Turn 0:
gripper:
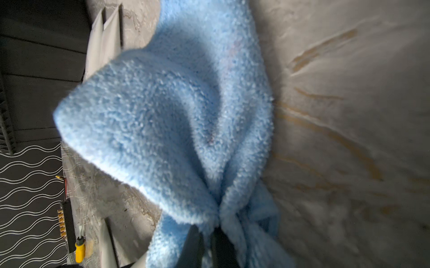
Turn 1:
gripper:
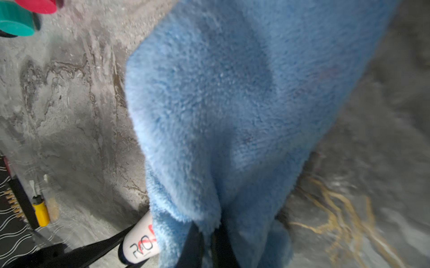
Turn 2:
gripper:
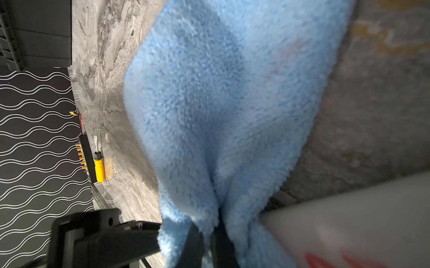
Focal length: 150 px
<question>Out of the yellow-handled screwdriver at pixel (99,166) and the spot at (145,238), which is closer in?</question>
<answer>the spot at (145,238)</answer>
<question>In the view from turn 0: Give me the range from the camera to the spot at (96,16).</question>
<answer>19.5 cm</answer>
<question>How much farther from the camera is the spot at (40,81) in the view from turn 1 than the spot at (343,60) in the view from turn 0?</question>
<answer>15.5 cm</answer>
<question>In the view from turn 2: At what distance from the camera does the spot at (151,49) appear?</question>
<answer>7.7 cm</answer>
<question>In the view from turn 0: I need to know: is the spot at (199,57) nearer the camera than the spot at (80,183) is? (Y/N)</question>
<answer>Y</answer>
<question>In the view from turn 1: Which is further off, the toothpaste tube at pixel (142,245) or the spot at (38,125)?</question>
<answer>the spot at (38,125)</answer>
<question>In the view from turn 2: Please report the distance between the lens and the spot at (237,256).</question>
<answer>7.4 cm</answer>
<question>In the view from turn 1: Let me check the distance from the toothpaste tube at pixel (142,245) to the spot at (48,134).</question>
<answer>24.4 cm</answer>
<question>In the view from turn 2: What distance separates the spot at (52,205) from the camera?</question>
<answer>54.5 cm</answer>
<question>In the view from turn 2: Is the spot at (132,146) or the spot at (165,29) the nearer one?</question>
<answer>the spot at (165,29)</answer>
